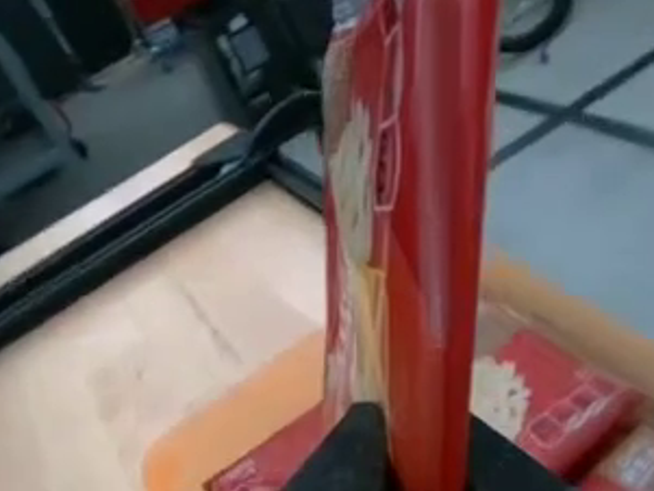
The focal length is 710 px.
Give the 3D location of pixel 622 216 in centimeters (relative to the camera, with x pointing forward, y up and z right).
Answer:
(170.3, 6.8, 71.4)

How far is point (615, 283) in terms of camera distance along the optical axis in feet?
5.03

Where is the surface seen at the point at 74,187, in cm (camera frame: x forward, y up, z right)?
(293.9, 23.5, -104.8)

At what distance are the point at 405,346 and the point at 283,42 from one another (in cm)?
278.7

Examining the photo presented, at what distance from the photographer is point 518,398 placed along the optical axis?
0.28 meters

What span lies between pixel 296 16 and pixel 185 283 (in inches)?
94.59

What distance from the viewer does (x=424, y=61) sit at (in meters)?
0.07

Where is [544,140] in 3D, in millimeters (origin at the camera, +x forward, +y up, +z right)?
(2104, 307, 641)

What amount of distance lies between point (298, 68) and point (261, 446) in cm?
261.9

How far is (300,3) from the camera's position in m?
2.77

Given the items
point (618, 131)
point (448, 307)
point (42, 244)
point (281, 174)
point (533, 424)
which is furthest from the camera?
point (618, 131)

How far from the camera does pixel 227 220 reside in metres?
0.60

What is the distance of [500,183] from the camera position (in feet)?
6.58

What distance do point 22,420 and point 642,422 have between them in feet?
1.31

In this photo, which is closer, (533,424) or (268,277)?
(533,424)

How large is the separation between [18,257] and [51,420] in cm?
28.2

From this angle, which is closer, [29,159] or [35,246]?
[35,246]

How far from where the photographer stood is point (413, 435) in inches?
3.00

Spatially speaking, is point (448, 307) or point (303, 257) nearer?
point (448, 307)

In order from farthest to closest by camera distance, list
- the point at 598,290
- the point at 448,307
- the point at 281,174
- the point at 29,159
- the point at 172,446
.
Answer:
the point at 29,159
the point at 598,290
the point at 281,174
the point at 172,446
the point at 448,307

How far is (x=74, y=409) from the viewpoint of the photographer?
0.47 m

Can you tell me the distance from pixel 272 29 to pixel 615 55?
121.7cm

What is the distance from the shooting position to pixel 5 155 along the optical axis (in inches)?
114.64
